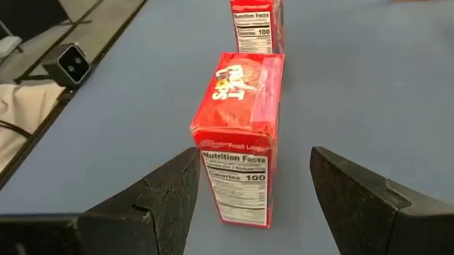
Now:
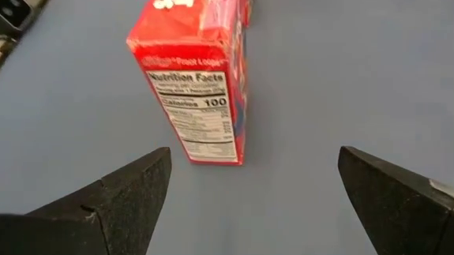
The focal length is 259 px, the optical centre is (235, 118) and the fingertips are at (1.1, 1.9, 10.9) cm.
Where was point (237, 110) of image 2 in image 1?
[272, 183]
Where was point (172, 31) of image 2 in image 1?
[226, 121]
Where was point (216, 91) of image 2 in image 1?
[258, 170]
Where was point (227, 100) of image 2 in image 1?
[265, 177]
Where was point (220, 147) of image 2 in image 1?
[252, 212]
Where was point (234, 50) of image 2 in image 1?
[274, 132]
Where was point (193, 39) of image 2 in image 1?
[244, 130]
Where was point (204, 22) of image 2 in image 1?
[253, 115]
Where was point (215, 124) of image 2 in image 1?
[251, 194]
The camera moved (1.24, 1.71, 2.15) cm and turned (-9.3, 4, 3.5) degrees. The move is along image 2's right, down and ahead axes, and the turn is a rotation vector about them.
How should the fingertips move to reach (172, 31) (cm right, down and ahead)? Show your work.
Match in image 1: (226, 121)
Lens distortion: small
Corrected for the turn = (226, 121) rotated by (9.3, -4, -3.5) degrees = (206, 80)
Disparity in y = 80 - 31 = 49 px
Pixels from centre = 80 - 118 = -38 px
Depth = (focal length * move down - pixels from centre * move ahead) / disparity = (259 * 1.71 - (-38) * 2.15) / 49 = (442.89 - (-81.7)) / 49 = 524.59 / 49 = 10.7 cm
Right of the camera = (x - centre x) * depth / focal length = (172 - 235) * 10.7 / 259 = -2.6 cm
Down from the camera = (y - centre y) * depth / focal length = (31 - 118) * 10.7 / 259 = -3.6 cm
Offset = (right, down, depth) - fingertips = (-2.6, -3.6, 10.7) - (1.1, 1.9, 10.9) = (-3.7, -5.5, -0.2) cm
Between the fingers? no
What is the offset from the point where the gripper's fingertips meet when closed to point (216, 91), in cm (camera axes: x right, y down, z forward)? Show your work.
Match in image 1: (258, 170)
Lens distortion: small
Corrected for the turn = (258, 170) rotated by (9.3, -4, -3.5) degrees = (241, 126)
Disparity in y = 126 - 91 = 35 px
Pixels from centre = 126 - 118 = 8 px
Depth = (focal length * move down - pixels from centre * move ahead) / disparity = (259 * 1.71 - 8 * 2.15) / 35 = (442.89 - 17.2) / 35 = 425.69 / 35 = 12.2 cm
Right of the camera = (x - centre x) * depth / focal length = (216 - 235) * 12.2 / 259 = -0.9 cm
Down from the camera = (y - centre y) * depth / focal length = (91 - 118) * 12.2 / 259 = -1.3 cm
Offset = (right, down, depth) - fingertips = (-0.9, -1.3, 12.2) - (1.1, 1.9, 10.9) = (-2.0, -3.2, 1.3) cm
Between the fingers? no
